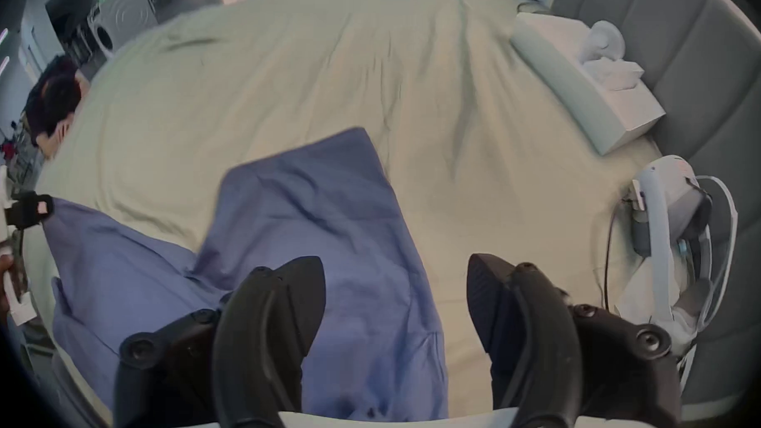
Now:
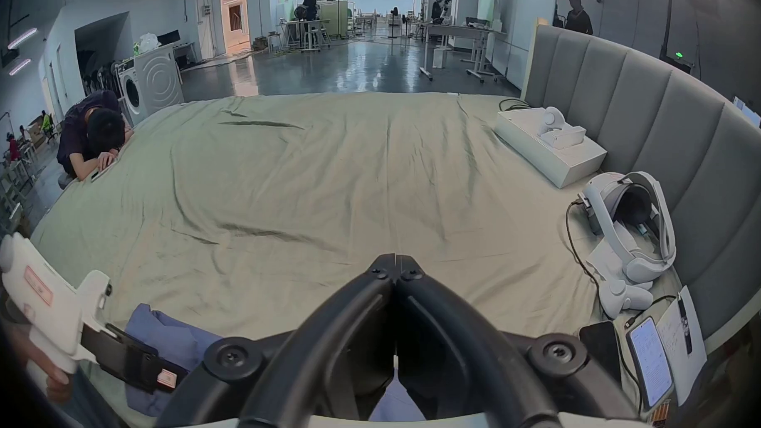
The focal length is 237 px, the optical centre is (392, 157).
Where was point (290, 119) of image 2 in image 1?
[223, 31]
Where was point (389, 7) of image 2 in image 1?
out of view
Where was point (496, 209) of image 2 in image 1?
[499, 188]
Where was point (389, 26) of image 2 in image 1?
out of view
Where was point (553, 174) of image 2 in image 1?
[597, 131]
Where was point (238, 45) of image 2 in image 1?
out of view
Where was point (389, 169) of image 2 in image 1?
[320, 97]
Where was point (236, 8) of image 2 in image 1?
out of view
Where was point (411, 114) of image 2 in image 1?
[386, 7]
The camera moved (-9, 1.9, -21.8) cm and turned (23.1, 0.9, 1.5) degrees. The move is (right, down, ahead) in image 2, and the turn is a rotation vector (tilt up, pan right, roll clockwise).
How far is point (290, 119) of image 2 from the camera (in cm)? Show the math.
In image 1: (223, 31)
Lens distortion: too large to triangulate
Depth by eye ≈ 72.0 cm
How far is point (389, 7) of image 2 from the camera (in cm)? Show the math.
In image 1: out of view, so can't triangulate
Depth by eye ≈ 573.0 cm
